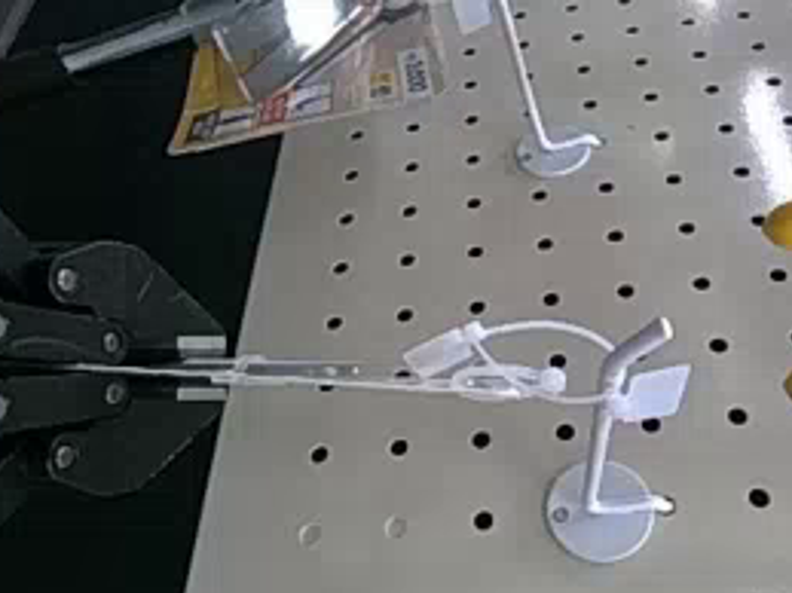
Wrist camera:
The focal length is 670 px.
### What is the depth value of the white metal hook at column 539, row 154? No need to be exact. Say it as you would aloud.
thirty centimetres

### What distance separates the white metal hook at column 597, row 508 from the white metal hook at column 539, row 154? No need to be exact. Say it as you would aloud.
seventeen centimetres

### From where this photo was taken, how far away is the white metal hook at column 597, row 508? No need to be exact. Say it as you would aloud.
twenty centimetres

